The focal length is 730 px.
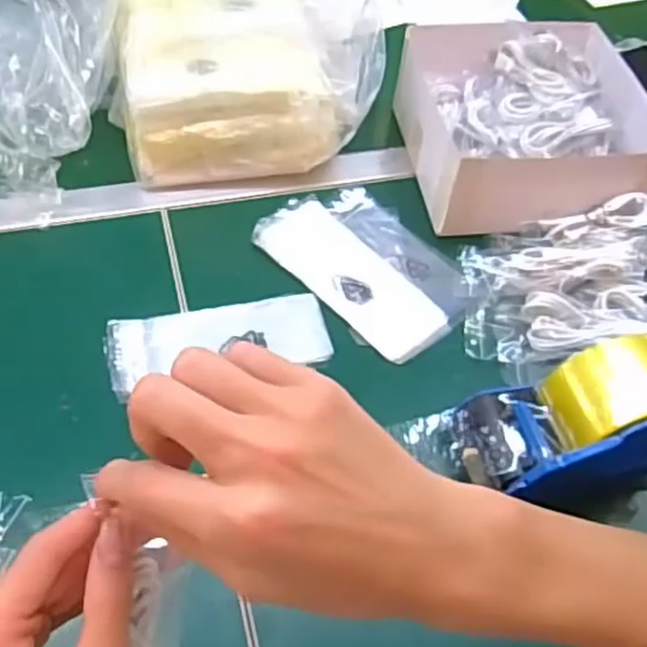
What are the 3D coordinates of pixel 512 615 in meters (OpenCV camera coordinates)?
(0.071, 0.111, 0.281)

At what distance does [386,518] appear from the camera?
0.26 meters

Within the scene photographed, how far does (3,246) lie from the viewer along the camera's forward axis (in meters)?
0.63

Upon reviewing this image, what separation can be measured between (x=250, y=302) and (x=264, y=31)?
0.25 m

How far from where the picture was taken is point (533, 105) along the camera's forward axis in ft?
2.31

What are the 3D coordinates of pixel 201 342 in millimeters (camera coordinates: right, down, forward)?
(-99, 15, 588)

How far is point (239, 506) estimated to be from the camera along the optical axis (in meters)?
0.24

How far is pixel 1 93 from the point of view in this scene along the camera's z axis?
2.115 feet

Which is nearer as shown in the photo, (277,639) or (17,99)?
(277,639)

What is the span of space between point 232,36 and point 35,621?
1.748 ft

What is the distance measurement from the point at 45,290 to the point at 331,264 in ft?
0.81

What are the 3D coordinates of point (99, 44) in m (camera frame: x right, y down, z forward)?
(-0.201, -0.250, 0.649)

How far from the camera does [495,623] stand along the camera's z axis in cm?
28.0

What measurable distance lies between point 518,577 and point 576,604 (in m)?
0.03

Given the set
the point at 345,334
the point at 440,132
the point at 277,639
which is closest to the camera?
the point at 277,639

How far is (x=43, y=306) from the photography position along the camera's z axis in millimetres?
609

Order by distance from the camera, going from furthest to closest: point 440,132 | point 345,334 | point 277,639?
point 440,132 > point 345,334 > point 277,639

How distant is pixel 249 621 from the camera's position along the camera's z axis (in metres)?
0.46

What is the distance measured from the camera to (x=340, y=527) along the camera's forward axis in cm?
24.9

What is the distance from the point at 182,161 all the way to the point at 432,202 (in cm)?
23.5

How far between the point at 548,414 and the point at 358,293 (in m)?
0.19

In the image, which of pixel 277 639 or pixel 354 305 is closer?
pixel 277 639

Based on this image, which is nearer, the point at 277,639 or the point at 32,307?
the point at 277,639
